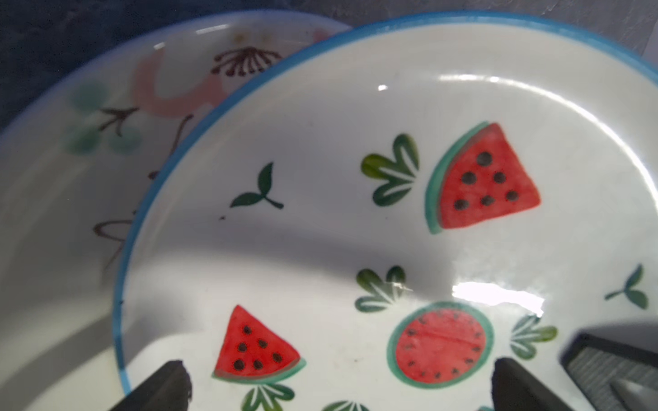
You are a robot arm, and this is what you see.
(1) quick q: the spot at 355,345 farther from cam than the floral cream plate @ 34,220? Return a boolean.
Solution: True
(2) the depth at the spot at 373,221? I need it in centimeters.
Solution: Approximately 9.7cm
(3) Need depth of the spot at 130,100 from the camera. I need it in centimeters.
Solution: Approximately 7.5cm
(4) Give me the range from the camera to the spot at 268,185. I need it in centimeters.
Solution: Approximately 9.0cm
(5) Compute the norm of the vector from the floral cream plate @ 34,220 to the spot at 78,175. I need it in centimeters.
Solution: Approximately 1.4cm
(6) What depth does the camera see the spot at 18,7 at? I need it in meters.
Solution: Approximately 0.079m
